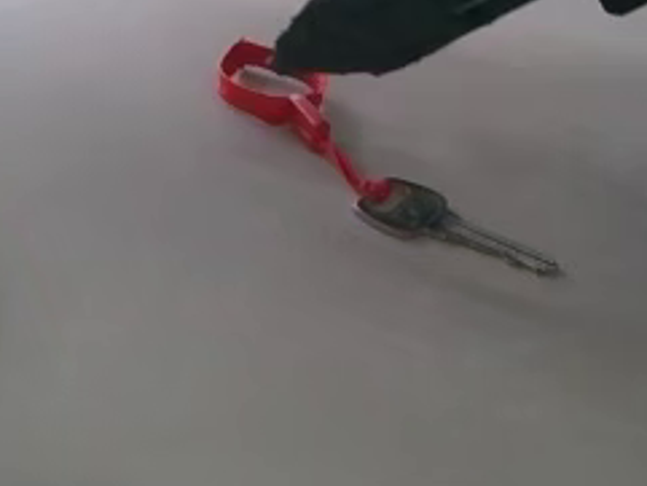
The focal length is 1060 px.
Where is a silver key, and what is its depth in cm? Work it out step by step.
Location: (414, 213)
Opposite edges: (371, 198), (551, 259)
Apparent span = sqrt((551 - 371)^2 + (259 - 198)^2) = 190 px
Actual span: about 4.6 cm
Depth = focal length * actual span / apparent span = 1060 * 4.6 / 190 = 25.7 cm
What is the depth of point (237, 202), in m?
0.27
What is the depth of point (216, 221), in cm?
26.2
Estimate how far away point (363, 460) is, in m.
0.19
